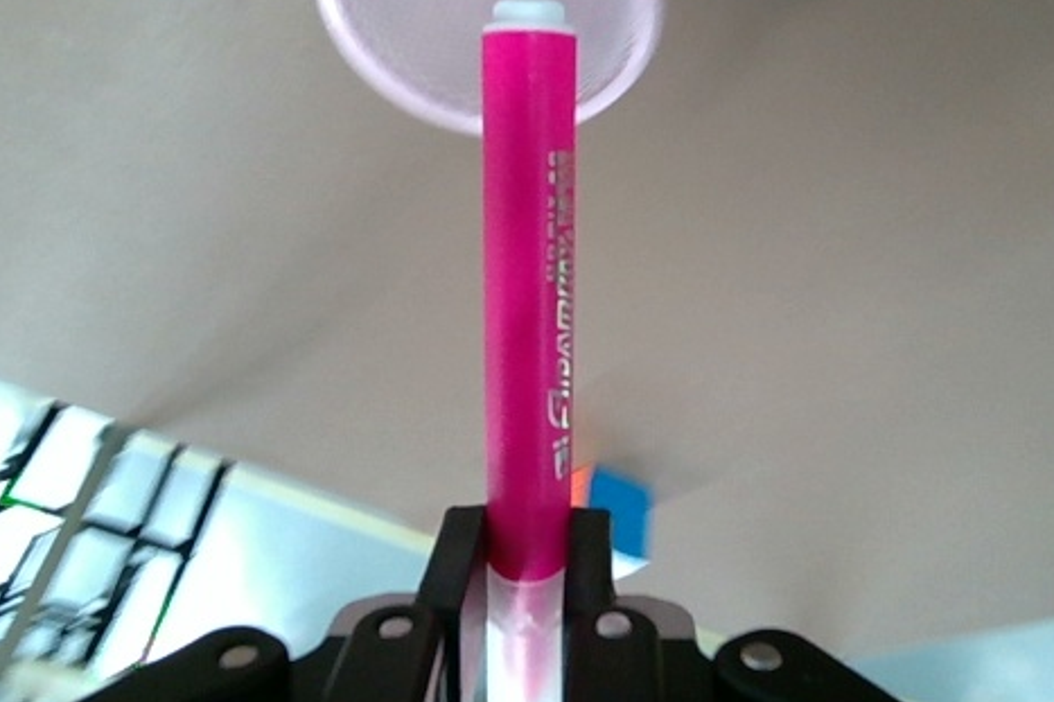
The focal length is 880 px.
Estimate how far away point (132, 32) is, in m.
0.360
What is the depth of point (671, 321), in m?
0.490
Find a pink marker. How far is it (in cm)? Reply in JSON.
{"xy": [531, 48], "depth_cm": 13.4}
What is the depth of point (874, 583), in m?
0.795
